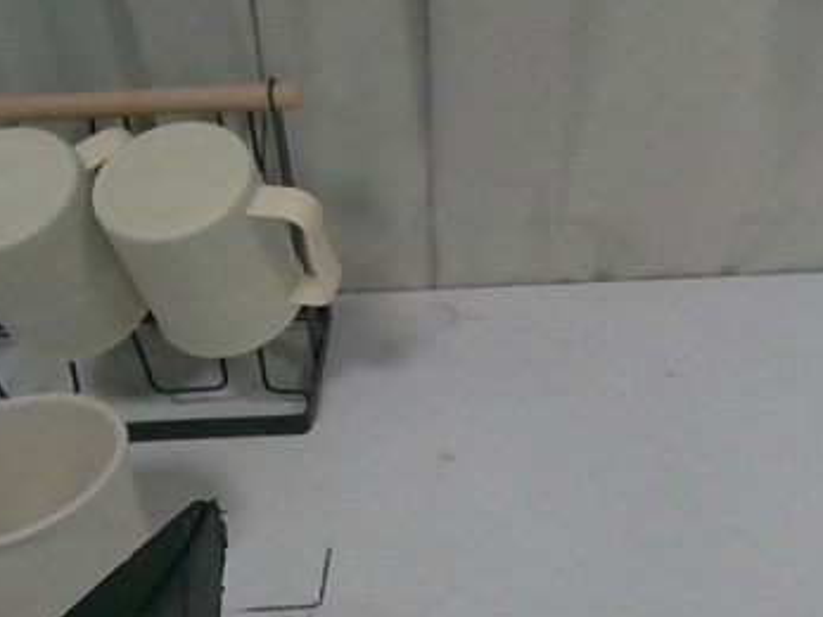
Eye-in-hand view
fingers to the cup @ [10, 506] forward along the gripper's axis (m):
0.238
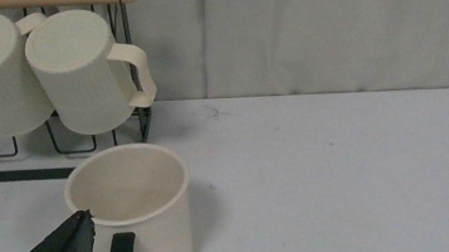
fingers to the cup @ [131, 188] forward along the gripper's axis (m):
0.267
